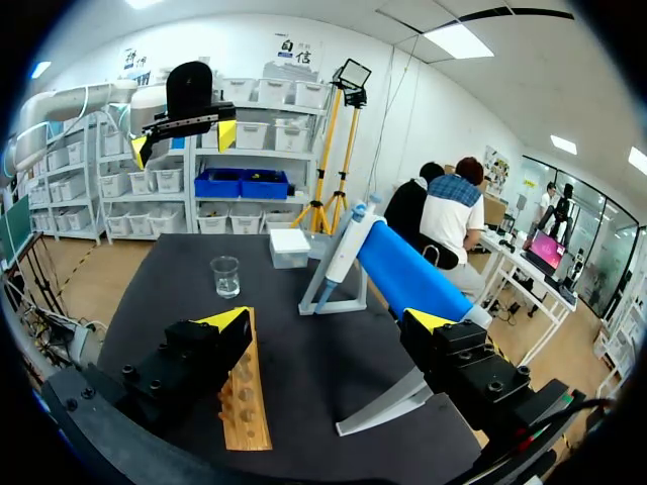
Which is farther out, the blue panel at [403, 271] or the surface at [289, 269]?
the surface at [289, 269]

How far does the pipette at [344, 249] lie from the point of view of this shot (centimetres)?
approx. 31.4 centimetres

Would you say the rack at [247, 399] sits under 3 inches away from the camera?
no

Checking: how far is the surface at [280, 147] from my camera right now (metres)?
approx. 1.687 metres

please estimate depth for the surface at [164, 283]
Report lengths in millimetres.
approx. 432 millimetres

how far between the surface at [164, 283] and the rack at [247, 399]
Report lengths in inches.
approx. 16.3 inches

